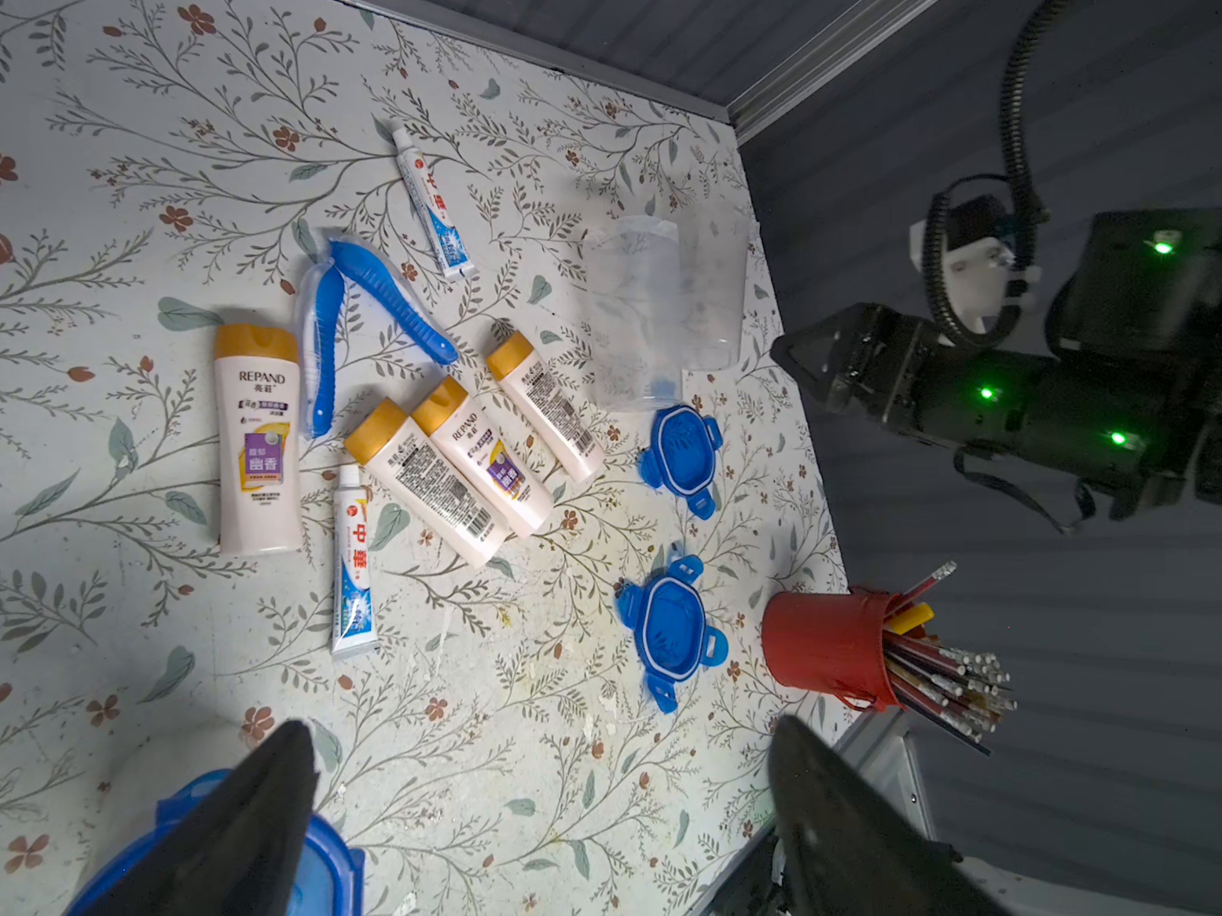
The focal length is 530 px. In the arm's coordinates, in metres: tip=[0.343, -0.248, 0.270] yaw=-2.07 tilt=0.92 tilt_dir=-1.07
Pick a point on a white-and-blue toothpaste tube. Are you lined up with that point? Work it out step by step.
White-and-blue toothpaste tube: at (355, 635)
Spot straight below the gripper: (272, 643)
Gap right in the picture ≈ 0.043 m
Gap up in the picture ≈ 0.003 m
Picture right, in the arm's axes = (cos(yaw), sin(yaw)) = (cos(-2.07), sin(-2.07)) = (-0.479, -0.878)
Picture up, in the arm's axes = (-sin(yaw), cos(yaw)) = (0.878, -0.479)
Move = gap right × picture right + gap up × picture up = 0.043 × (-0.479, -0.878) + 0.003 × (0.878, -0.479) = (-0.018, -0.039) m
New position = tip + move = (0.343, -0.248) + (-0.018, -0.039) = (0.325, -0.287) m
Length of the move = √((-0.018)² + (-0.039)²) = 0.043 m
Lined up (within 0.02 m)? 0.043 ≥ 0.02, so no
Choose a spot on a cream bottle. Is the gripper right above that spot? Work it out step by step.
Cream bottle: at (449, 416)
Spot straight below the gripper: (272, 643)
Gap right in the picture ≈ 0.087 m
Gap up in the picture ≈ 0.132 m
Picture right, in the arm's axes = (cos(yaw), sin(yaw)) = (cos(-2.07), sin(-2.07)) = (-0.479, -0.878)
Picture up, in the arm's axes = (-sin(yaw), cos(yaw)) = (0.878, -0.479)
Move = gap right × picture right + gap up × picture up = 0.087 × (-0.479, -0.878) + 0.132 × (0.878, -0.479) = (0.074, -0.140) m
New position = tip + move = (0.343, -0.248) + (0.074, -0.140) = (0.417, -0.388) m
Length of the move = √(0.074² + (-0.140)²) = 0.158 m
Lined up (within 0.02 m)? 0.158 ≥ 0.02, so no
